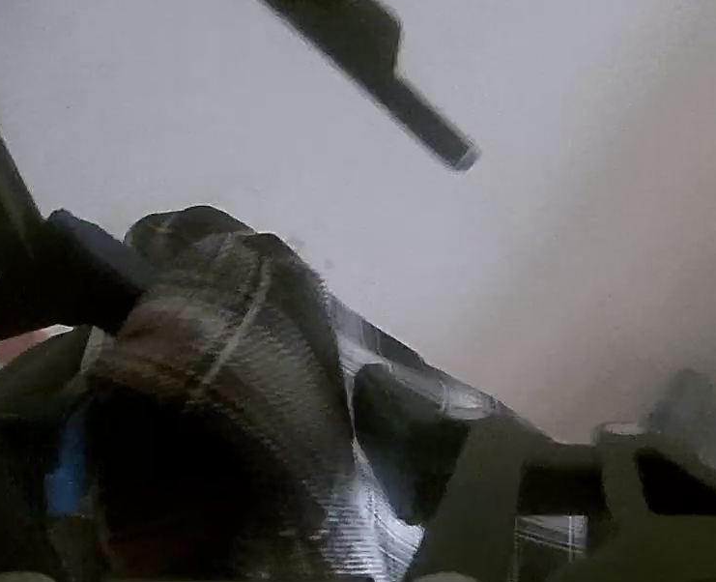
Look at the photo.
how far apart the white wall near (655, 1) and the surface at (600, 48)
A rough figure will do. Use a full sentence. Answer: The estimated distance from the surface at (600, 48) to the white wall near (655, 1) is 13 centimetres.
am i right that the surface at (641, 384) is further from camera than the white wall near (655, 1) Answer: Yes
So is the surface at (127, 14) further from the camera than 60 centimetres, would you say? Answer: Yes
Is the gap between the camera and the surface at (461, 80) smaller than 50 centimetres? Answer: No
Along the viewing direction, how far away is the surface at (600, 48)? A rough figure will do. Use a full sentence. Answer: Relative to the camera, the surface at (600, 48) sits at a depth of 102 centimetres.
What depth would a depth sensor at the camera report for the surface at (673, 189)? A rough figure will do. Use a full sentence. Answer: The distance between the lens and the surface at (673, 189) is 108 centimetres.
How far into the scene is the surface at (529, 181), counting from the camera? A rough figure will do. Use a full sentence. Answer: The estimated depth of the surface at (529, 181) from the camera is 107 centimetres.
